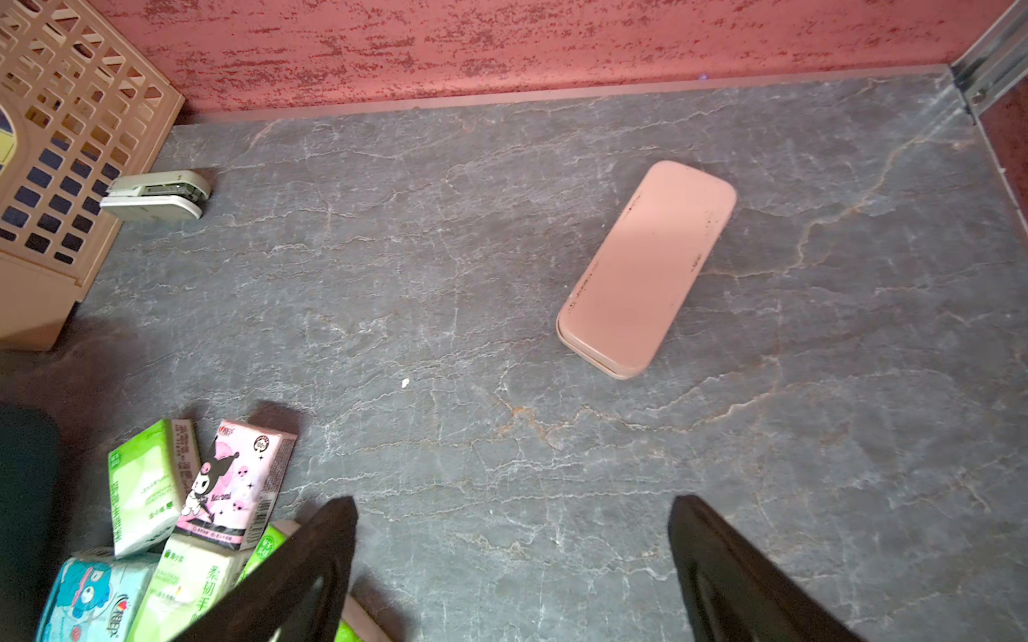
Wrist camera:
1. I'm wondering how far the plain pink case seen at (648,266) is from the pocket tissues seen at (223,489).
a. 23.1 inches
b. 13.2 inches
b.
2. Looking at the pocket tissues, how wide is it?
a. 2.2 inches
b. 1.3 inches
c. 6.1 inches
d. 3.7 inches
a.
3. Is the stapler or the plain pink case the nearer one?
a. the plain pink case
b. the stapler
a.
